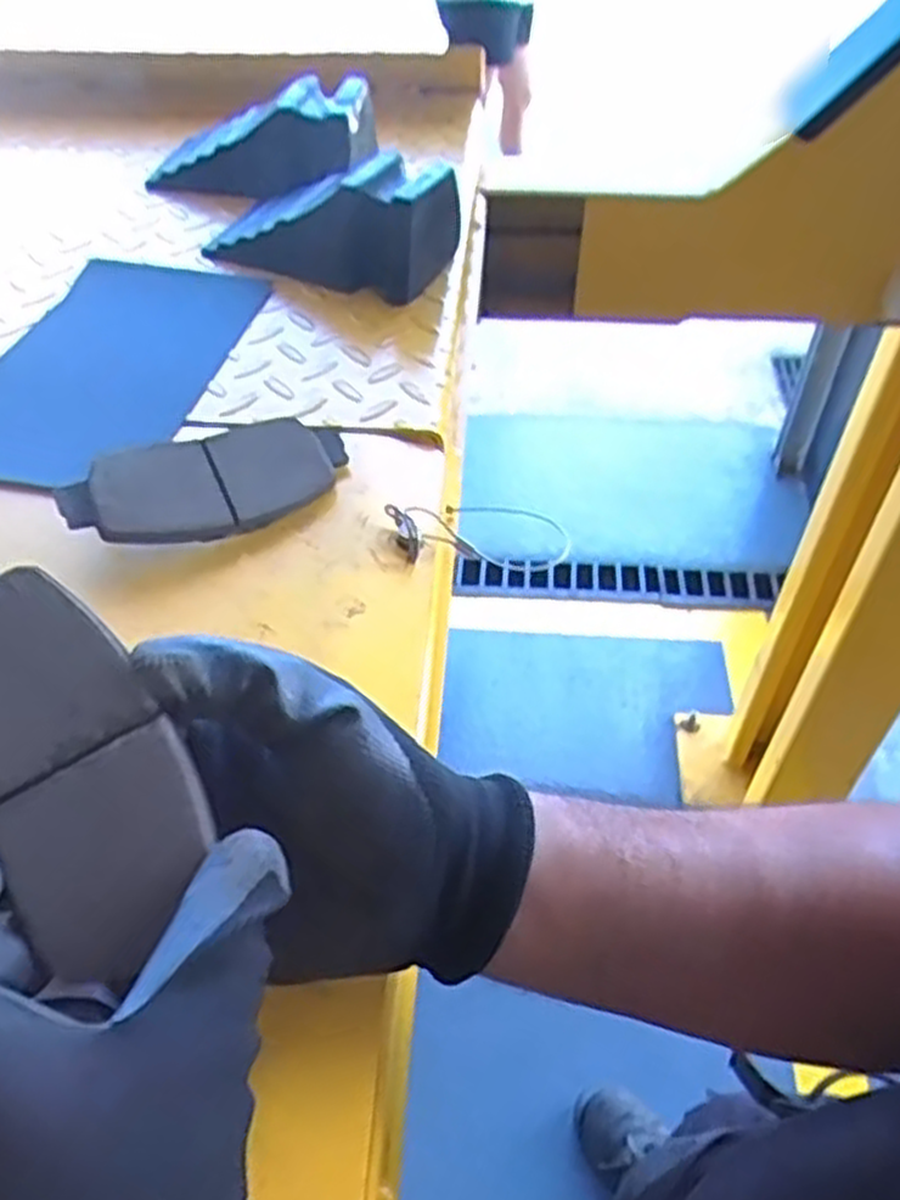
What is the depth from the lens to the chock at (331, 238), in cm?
62.6
